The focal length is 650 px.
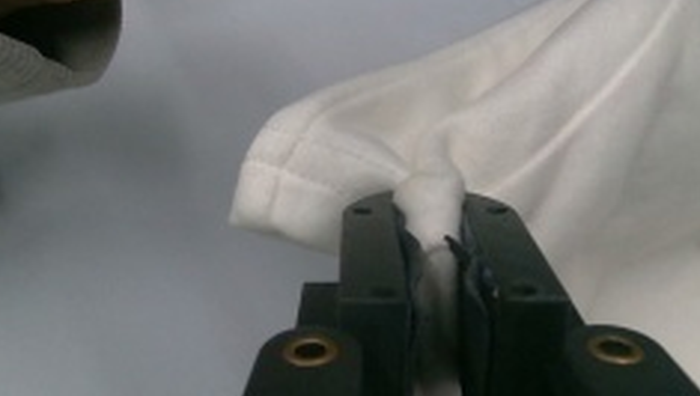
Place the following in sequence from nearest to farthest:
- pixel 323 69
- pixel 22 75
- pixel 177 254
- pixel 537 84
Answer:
pixel 537 84 → pixel 22 75 → pixel 177 254 → pixel 323 69

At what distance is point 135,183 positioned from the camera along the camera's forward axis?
0.231 m

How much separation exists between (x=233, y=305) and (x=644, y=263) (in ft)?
0.408

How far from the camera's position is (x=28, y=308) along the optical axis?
8.00 inches

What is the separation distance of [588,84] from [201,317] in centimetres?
13.1

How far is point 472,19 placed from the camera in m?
0.286

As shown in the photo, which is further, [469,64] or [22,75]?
[22,75]

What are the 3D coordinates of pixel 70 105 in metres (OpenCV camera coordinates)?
(-0.110, -0.036, 0.259)

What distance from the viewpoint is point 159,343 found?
0.191 meters

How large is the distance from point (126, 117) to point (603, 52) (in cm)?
18.8

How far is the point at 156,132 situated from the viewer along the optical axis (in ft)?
0.810

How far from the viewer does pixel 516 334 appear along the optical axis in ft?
0.242

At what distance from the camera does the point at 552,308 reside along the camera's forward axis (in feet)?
0.240

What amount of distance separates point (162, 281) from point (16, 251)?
5.3cm

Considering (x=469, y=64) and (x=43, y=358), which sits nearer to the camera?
(x=469, y=64)

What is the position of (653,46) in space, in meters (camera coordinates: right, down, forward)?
(0.058, -0.029, 0.121)

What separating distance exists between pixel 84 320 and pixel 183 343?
0.110ft

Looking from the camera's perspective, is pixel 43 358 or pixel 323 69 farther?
pixel 323 69

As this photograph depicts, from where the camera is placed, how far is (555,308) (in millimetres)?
73

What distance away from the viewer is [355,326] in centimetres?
7.5

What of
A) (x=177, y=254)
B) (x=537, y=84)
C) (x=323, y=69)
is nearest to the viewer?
(x=537, y=84)

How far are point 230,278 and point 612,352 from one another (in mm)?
150

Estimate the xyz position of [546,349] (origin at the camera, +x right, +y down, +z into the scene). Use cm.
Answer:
(2.3, 1.8, 7.4)
